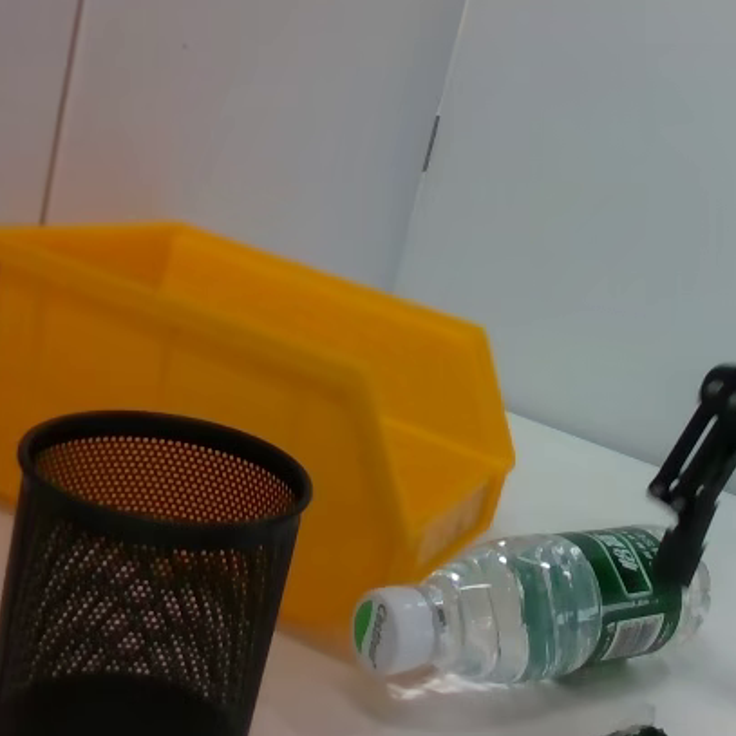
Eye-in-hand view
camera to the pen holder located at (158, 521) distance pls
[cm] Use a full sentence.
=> The range from the camera to the pen holder located at (158, 521) is 29.3 cm.
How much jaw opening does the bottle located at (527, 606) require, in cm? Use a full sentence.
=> The breadth of the bottle located at (527, 606) is about 5.7 cm.
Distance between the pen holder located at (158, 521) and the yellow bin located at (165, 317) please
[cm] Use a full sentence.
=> The distance from the pen holder located at (158, 521) to the yellow bin located at (165, 317) is 16.9 cm.
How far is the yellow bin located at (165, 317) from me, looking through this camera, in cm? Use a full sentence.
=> In this image, the depth of the yellow bin located at (165, 317) is roughly 44.3 cm.
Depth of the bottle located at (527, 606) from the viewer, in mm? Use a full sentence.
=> The distance from the camera to the bottle located at (527, 606) is 441 mm.
